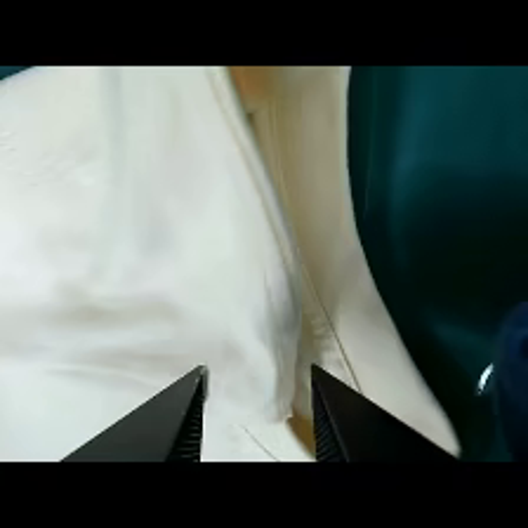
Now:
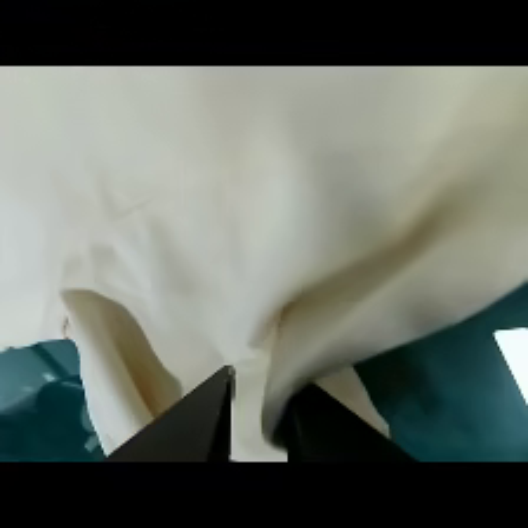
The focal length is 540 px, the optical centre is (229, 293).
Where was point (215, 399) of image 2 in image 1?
on the gripper
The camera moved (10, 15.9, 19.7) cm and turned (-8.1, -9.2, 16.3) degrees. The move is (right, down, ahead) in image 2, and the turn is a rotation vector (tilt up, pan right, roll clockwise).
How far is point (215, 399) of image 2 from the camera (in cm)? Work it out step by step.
In image 1: it moves with the camera, so can't triangulate
Depth ≈ 14.0 cm
